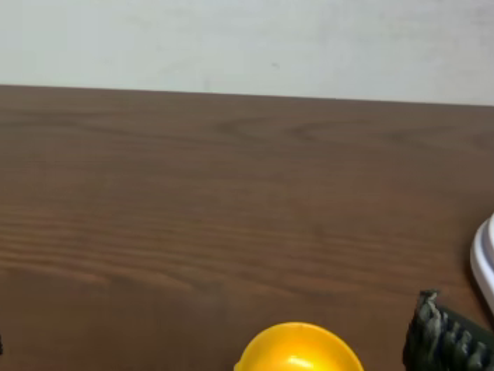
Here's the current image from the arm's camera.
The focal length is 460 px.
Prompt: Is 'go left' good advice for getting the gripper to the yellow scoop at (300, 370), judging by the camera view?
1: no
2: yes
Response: 1

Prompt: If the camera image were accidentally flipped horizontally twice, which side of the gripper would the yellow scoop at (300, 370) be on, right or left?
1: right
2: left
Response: 1

